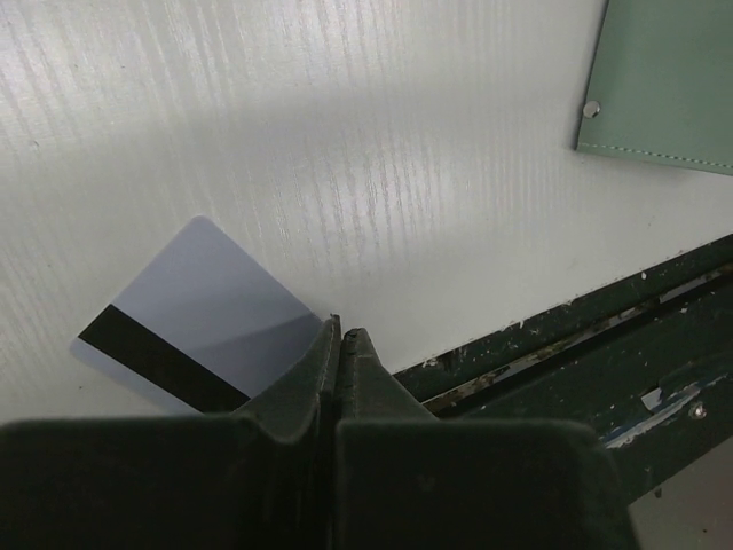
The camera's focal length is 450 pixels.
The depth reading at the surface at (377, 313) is 160 mm.
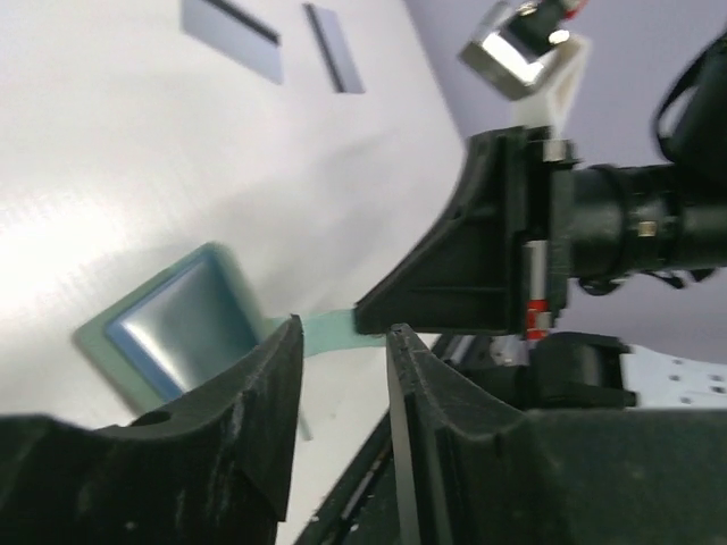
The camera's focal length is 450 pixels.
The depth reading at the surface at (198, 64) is 291 mm.
